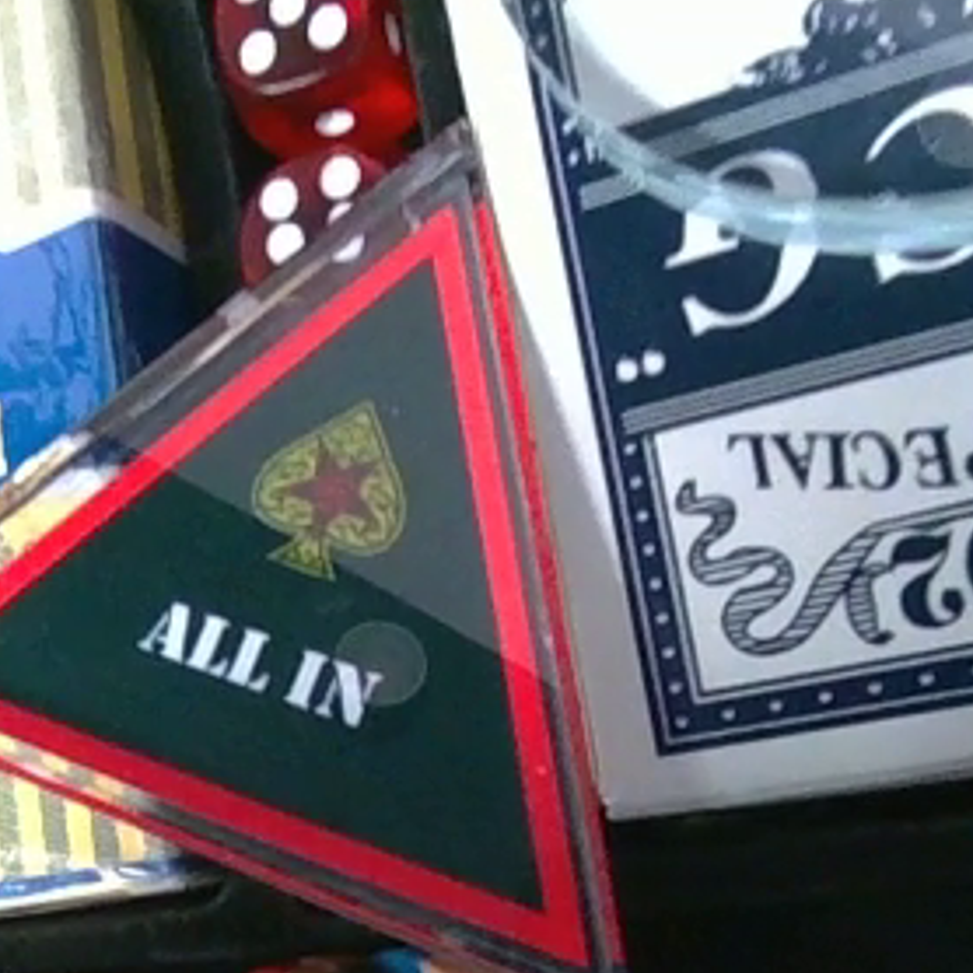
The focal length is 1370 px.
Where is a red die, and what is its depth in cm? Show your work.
Pixel: (313, 61)
Edge pixels: (220, 60), (399, 27)
Size in the image = √((399 - 220)² + (60 - 27)²) = 182 px
Actual size ≈ 1.6 cm
Depth = focal length × actual size / size in the image = 1370 × 1.6 / 182 = 12.0 cm
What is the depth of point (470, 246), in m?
0.107
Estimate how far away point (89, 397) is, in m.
0.118
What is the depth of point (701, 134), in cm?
9.4
